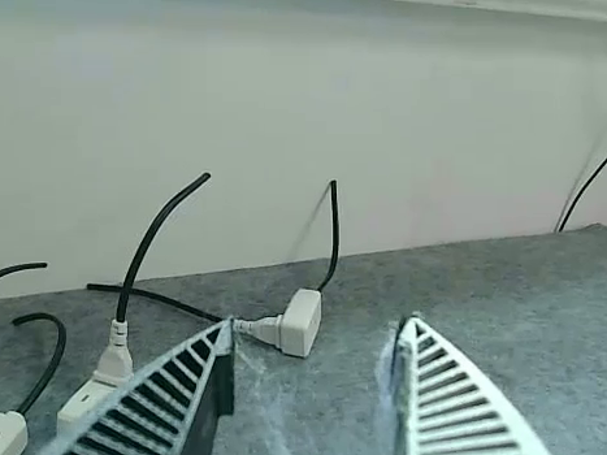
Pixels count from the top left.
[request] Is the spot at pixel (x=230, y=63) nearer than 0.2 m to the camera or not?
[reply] No.
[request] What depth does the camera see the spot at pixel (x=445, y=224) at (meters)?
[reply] 0.612 m.
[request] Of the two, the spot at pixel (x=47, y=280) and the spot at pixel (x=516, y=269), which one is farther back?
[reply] The spot at pixel (x=516, y=269).
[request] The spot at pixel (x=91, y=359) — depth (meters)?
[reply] 0.382 m.
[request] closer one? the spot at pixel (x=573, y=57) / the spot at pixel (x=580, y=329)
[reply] The spot at pixel (x=580, y=329).
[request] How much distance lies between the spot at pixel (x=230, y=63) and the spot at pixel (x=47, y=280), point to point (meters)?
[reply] 0.216 m.
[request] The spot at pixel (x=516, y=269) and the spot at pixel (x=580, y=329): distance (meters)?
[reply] 0.093 m.
